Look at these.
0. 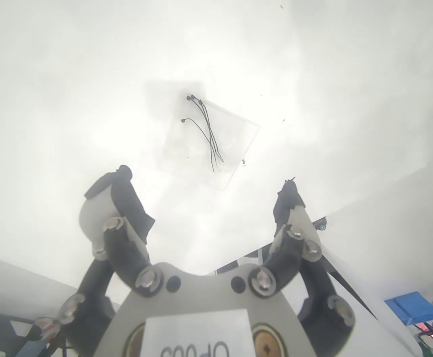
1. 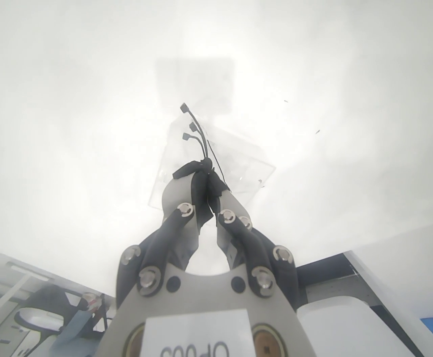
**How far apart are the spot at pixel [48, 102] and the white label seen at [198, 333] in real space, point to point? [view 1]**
223 millimeters

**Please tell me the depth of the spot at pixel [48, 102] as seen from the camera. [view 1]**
150 millimeters

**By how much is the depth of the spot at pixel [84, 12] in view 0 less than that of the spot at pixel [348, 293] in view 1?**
313 millimeters

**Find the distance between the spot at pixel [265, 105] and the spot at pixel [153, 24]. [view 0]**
150 millimeters

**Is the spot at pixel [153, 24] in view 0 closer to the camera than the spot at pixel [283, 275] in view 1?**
no

